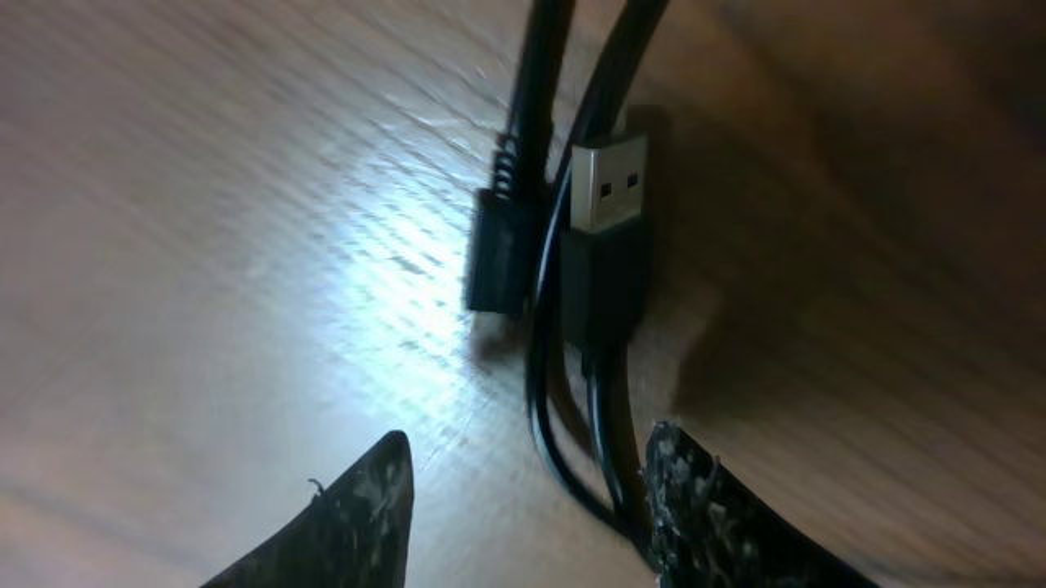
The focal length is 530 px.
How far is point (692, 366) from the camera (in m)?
0.099
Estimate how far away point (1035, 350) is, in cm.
8.5
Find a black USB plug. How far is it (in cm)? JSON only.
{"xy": [605, 244], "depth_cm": 8.4}
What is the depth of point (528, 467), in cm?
11.6
